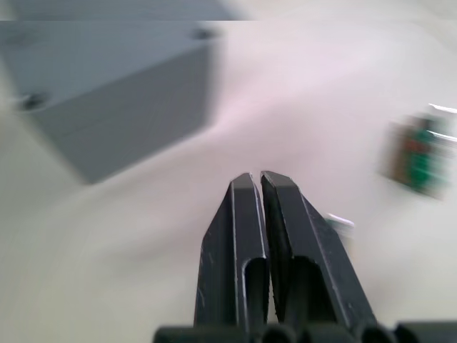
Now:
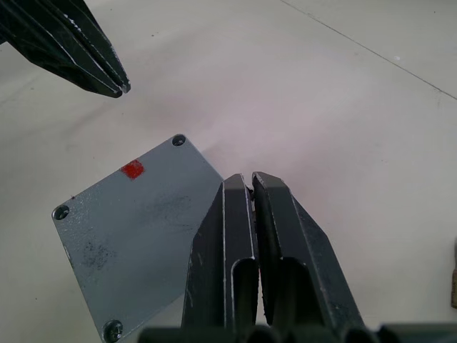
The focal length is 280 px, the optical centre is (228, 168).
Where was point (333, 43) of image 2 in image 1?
out of view
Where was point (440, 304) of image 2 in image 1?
[373, 166]
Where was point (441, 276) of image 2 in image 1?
[379, 146]
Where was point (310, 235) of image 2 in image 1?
on the gripper
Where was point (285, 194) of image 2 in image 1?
on the gripper
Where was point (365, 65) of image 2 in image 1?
out of view
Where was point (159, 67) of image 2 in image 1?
out of view
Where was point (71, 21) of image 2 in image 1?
out of view
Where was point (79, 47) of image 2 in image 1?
out of view
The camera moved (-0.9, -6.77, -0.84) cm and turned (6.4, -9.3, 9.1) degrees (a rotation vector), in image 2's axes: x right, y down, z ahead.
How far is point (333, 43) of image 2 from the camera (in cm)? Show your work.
Same point in image 1: out of view, so can't triangulate
Depth by eye ≈ 26.3 cm
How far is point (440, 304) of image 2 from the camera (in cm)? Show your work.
Same point in image 1: (373, 166)
Lens distortion: too large to triangulate
Depth by eye ≈ 13.8 cm
